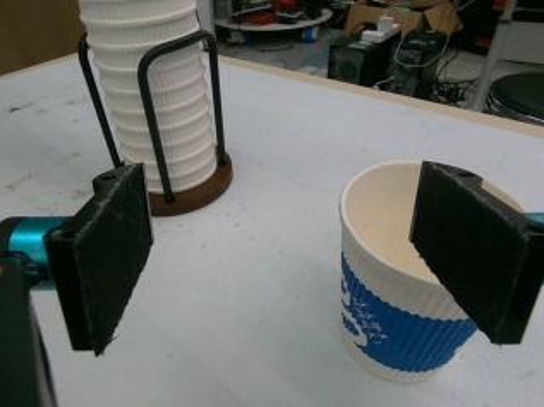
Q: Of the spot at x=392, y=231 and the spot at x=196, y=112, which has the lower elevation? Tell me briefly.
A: Of the spot at x=392, y=231 and the spot at x=196, y=112, the spot at x=392, y=231 is lower.
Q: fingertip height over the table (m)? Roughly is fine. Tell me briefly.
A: To bring its tips level with the table, the hand must descend 0.11m.
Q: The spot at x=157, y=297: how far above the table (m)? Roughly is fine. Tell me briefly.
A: The spot at x=157, y=297 is 0.00m above the table.
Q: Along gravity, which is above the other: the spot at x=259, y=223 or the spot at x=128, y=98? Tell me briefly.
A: The one that's higher is the spot at x=128, y=98.
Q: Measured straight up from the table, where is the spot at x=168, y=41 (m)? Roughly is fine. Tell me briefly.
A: The spot at x=168, y=41 is 0.13m above the table.
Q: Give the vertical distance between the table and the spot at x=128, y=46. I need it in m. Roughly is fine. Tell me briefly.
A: The spot at x=128, y=46 is 0.13m above the table.
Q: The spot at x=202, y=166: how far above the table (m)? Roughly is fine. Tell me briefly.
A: The spot at x=202, y=166 is 0.03m above the table.
